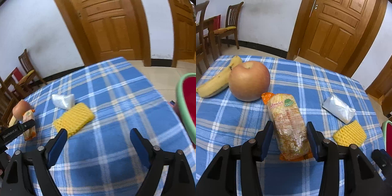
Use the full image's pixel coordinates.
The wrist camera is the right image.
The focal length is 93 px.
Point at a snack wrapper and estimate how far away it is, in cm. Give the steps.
Pixel: (289, 126)
Edge pixels: (274, 129), (303, 120)
Size in pixels = √((303 − 274)² + (129 − 120)²) = 30 px
Real size ≈ 3.8 cm
Distance = focal length × real size / size in pixels = 93 × 3.8 / 30 = 11.8 cm
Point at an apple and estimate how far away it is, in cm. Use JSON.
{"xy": [249, 80], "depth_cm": 11.7}
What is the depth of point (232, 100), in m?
0.147
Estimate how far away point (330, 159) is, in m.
0.052
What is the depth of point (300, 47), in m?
1.301
